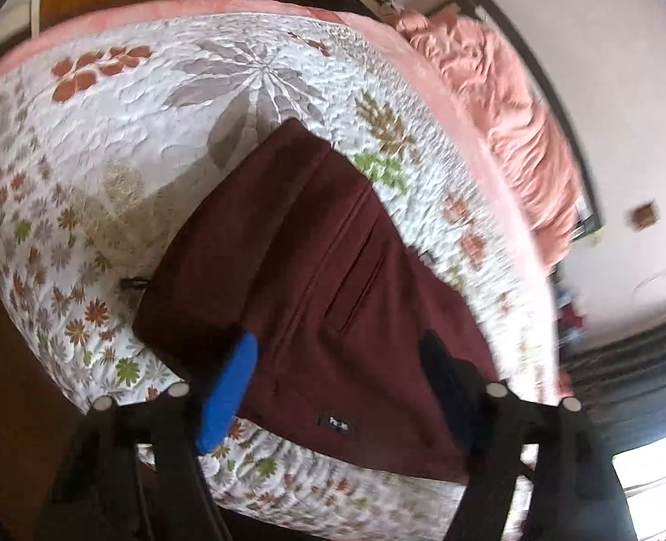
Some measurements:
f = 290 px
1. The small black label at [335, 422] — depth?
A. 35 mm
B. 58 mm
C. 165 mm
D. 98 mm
C.
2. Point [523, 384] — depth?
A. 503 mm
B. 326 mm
A.
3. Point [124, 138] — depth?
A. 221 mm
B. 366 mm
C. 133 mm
C.
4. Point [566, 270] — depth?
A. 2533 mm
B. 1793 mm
B.
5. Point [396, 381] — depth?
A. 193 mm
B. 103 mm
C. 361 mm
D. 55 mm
A.
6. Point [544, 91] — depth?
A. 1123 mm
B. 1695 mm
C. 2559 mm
A.
